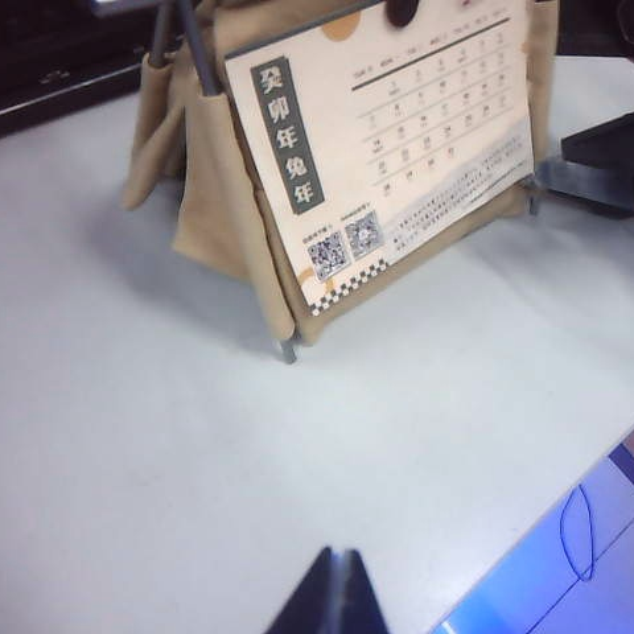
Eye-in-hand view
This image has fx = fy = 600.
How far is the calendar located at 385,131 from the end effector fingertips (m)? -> 0.203 meters
